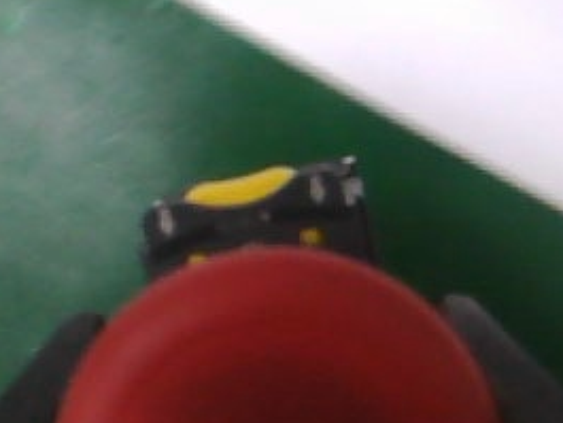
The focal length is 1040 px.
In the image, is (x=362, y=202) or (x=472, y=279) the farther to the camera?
(x=472, y=279)

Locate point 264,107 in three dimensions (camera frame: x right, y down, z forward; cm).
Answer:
(-0.3, -2.0, 20.1)

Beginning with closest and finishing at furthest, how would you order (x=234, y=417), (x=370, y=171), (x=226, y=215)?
(x=234, y=417)
(x=226, y=215)
(x=370, y=171)

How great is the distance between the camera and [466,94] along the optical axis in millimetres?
269

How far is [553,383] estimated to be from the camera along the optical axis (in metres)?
0.096

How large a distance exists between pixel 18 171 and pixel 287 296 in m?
0.130

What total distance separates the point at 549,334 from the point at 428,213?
0.033m

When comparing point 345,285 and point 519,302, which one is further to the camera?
point 519,302

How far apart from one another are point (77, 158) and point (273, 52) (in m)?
0.044

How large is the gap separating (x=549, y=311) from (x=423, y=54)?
0.089 meters

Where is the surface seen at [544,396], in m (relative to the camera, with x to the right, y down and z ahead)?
(0.023, 0.016, 0.093)

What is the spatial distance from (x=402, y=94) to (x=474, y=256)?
0.250 ft

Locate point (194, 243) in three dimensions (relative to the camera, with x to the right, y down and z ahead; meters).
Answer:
(-0.010, 0.004, 0.123)

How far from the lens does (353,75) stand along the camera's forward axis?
0.877 ft

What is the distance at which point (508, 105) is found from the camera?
0.269 metres

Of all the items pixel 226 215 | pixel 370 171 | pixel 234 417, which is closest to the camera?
pixel 234 417

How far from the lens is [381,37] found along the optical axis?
26.7 centimetres

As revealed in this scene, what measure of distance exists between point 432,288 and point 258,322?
0.408 feet

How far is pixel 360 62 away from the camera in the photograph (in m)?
0.267

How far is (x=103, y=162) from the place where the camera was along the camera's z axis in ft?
0.666

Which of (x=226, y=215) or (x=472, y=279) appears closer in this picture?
(x=226, y=215)

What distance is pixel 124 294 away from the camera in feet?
0.677

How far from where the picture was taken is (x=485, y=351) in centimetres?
10.1
